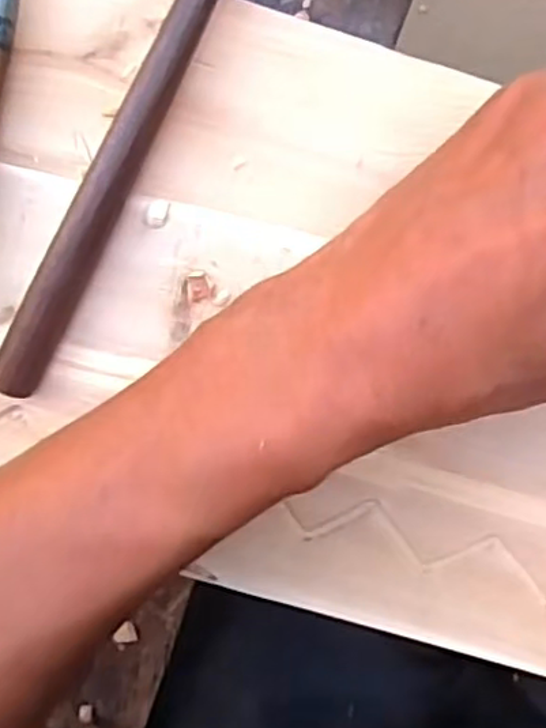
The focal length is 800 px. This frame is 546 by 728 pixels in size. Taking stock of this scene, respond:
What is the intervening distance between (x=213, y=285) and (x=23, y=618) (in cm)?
12.2

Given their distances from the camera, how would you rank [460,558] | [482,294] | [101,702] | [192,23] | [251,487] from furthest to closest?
1. [101,702]
2. [460,558]
3. [192,23]
4. [251,487]
5. [482,294]

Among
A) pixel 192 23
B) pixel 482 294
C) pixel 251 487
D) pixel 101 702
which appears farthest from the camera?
pixel 101 702

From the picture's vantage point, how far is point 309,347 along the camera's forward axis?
21.4 centimetres

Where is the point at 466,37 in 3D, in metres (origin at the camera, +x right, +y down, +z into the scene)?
(0.210, -0.354, 0.830)

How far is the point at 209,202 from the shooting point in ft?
0.93

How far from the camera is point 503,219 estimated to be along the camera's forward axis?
0.608 ft

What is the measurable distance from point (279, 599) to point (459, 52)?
0.72m

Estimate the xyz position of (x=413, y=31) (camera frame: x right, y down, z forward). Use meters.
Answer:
(0.154, -0.365, 0.841)

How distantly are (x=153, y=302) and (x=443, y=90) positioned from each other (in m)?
0.13

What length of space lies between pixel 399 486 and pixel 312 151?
0.12m

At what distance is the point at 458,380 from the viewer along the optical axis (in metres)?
0.20

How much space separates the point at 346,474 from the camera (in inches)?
11.25

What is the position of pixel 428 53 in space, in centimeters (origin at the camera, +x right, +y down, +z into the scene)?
(17.1, -34.3, 84.9)

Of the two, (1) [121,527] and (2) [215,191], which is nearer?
(1) [121,527]

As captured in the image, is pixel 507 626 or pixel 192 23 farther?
pixel 507 626

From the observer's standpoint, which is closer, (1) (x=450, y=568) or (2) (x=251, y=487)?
(2) (x=251, y=487)

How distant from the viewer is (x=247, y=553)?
0.30 m

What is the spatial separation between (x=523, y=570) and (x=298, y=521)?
8.1 cm

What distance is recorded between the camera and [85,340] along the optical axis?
0.30 meters

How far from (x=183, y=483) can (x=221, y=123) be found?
0.433 feet

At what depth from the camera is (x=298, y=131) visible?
0.28m

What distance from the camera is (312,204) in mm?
280
